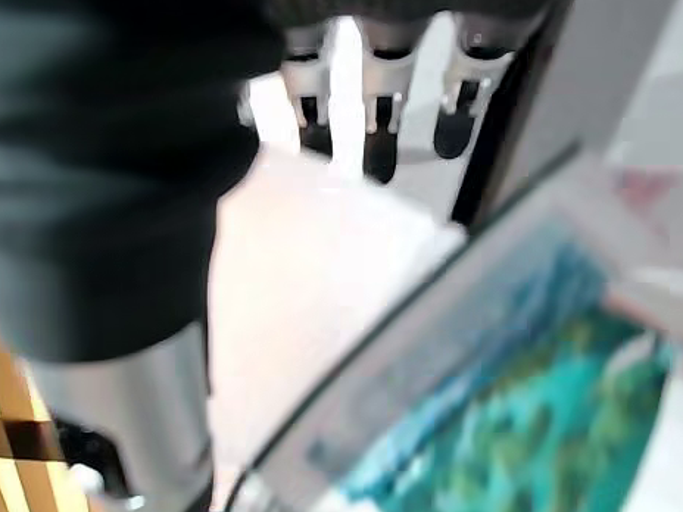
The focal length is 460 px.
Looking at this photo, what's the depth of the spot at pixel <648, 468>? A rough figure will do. Around 4 inches
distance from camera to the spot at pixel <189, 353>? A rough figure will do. Around 3 inches
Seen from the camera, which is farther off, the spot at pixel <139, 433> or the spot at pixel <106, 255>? The spot at pixel <139, 433>
